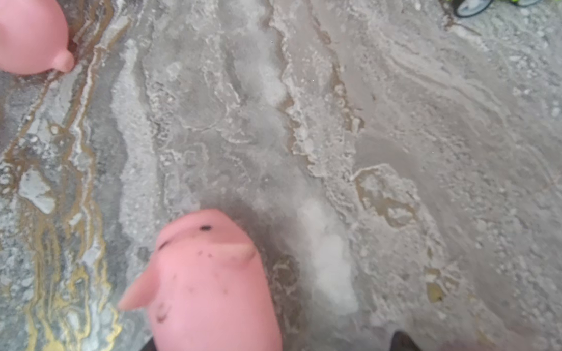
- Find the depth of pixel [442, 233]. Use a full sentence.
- The range from the camera to pixel [442, 233] is 0.110 m.
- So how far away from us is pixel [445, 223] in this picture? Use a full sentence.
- The estimated depth of pixel [445, 223] from the camera is 0.110 m.
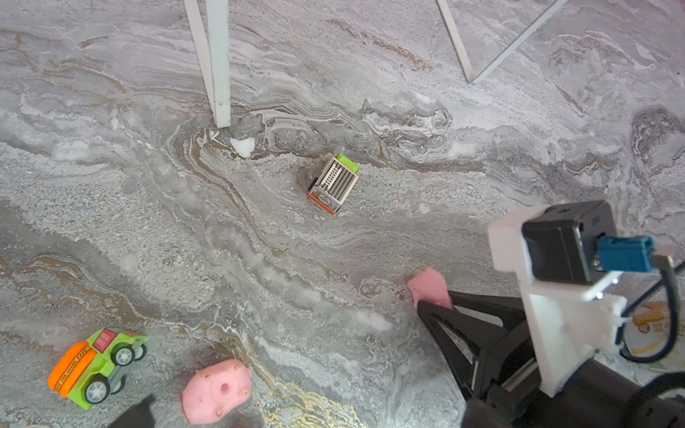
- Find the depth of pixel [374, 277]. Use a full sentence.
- The range from the camera to pixel [374, 277] is 0.283 m.
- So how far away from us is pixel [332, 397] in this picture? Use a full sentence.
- The estimated depth of pixel [332, 397] from the camera is 0.242 m.
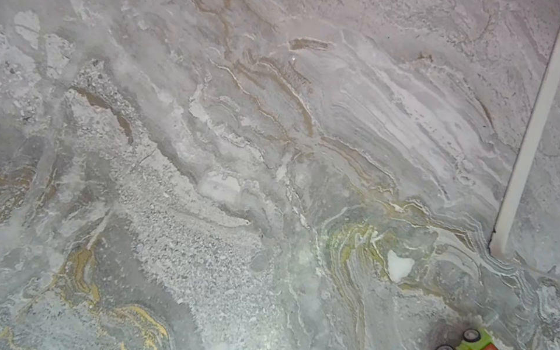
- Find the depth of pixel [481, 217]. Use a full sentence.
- The range from the camera to pixel [481, 217] is 0.282 m.
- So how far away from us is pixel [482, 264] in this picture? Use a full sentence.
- The estimated depth of pixel [482, 264] from the camera is 0.287 m.
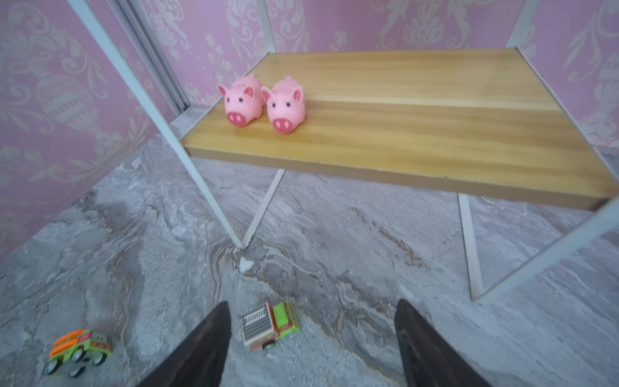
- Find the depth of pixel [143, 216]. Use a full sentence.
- The range from the camera to pixel [143, 216] is 0.360 m.
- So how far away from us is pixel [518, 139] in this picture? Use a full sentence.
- The estimated depth of pixel [518, 139] from the camera is 0.143 m.
